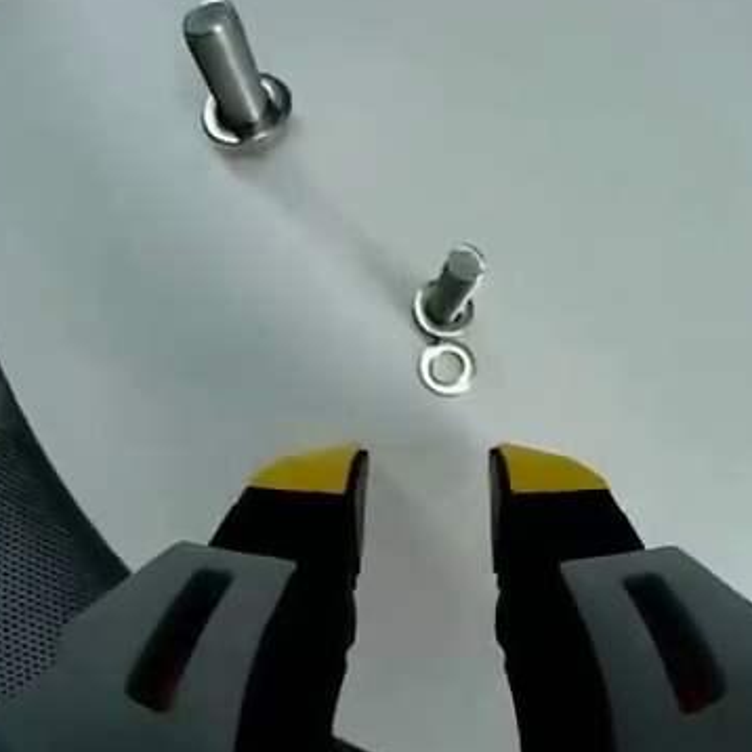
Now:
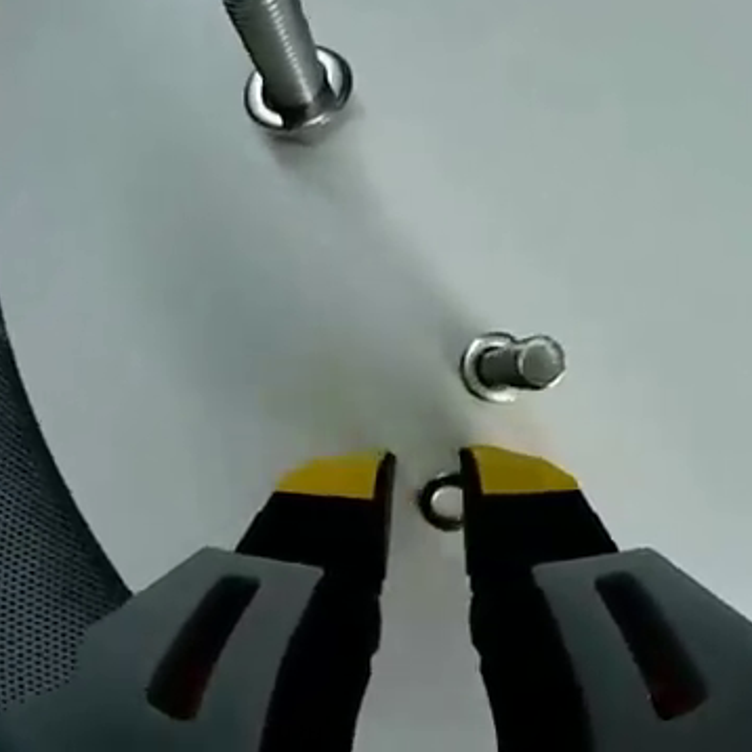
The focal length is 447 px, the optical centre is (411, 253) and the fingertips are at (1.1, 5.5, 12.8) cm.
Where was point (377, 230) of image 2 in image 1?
[328, 228]
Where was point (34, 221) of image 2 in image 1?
[14, 257]
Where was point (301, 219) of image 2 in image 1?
[260, 220]
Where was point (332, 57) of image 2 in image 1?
[273, 82]
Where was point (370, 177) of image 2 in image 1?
[317, 181]
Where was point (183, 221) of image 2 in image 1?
[157, 235]
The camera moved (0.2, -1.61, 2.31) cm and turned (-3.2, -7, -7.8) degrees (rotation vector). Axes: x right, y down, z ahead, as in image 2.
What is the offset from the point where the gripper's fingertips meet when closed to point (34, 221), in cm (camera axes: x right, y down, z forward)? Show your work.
In image 1: (14, 257)
Lens distortion: too large to triangulate
Estimated depth ~ 14.7 cm
Right of the camera ~ -17.0 cm
Down from the camera ~ -1.5 cm
From the fingertips = (right, down, depth) - fingertips = (-17.0, -1.5, 14.7) - (1.1, 5.5, 12.8) = (-18.1, -7.0, 1.9) cm
Between the fingers? no
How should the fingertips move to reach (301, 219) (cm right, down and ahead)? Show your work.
In image 1: (260, 220)
Lens distortion: small
Corrected for the turn = (260, 220) rotated by (3.2, 7, 7.8) degrees = (325, 180)
Disparity in y = 180 - 219 = -39 px
Pixels from centre = 180 - 253 = -73 px
Depth = (focal length * move down - pixels from centre * move ahead) / disparity = (447 * (-1.61) - (-73) * 2.31) / (-39) = (-719.67 - (-168.63)) / (-39) = -551.04 / (-39) = 14.1 cm
Right of the camera = (x - centre x) * depth / focal length = (301 - 411) * 14.1 / 447 = -3.5 cm
Down from the camera = (y - centre y) * depth / focal length = (219 - 253) * 14.1 / 447 = -1.1 cm
From the fingertips = (right, down, depth) - fingertips = (-3.5, -1.1, 14.1) - (1.1, 5.5, 12.8) = (-4.6, -6.6, 1.3) cm
Between the fingers? no
